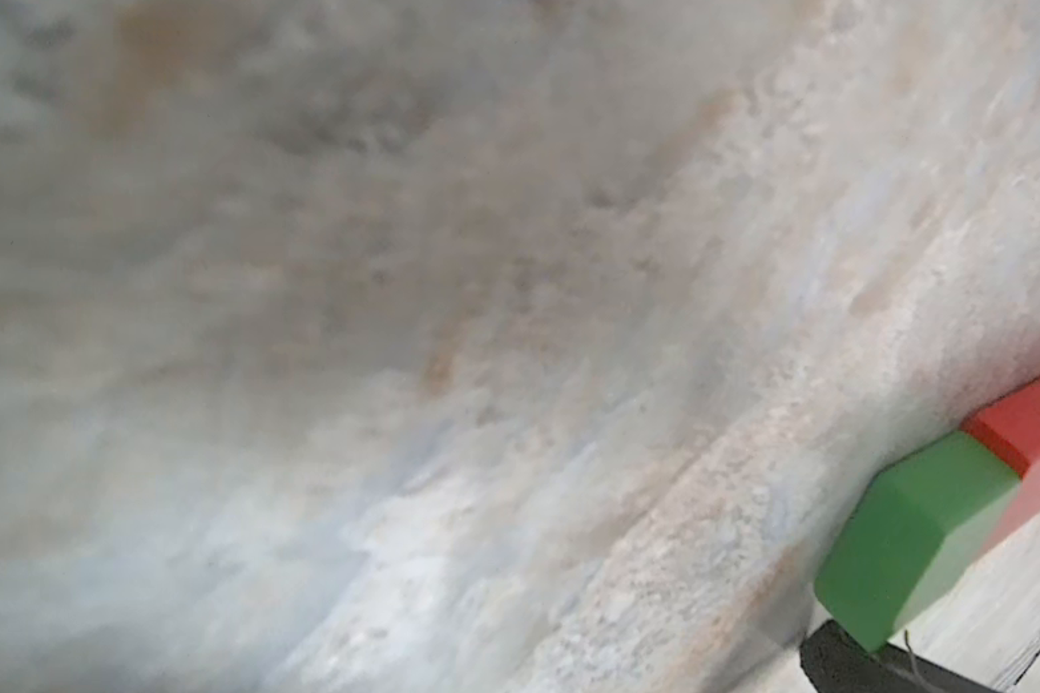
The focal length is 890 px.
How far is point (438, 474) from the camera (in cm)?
7.3
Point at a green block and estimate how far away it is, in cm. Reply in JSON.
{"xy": [927, 511], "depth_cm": 15.0}
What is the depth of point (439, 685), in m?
0.093
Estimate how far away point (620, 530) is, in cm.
10.1
